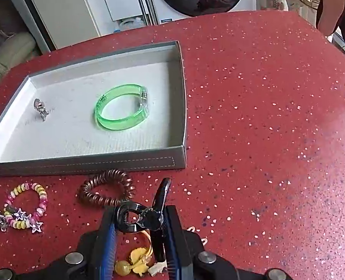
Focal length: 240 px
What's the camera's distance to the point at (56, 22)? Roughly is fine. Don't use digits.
ninety-six centimetres
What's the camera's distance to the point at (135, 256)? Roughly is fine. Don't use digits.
eighteen centimetres
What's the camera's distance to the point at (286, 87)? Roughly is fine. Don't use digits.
thirty centimetres
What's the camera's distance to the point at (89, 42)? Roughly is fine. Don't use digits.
fifty centimetres
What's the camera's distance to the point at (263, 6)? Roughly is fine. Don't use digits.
one hundred twenty-one centimetres
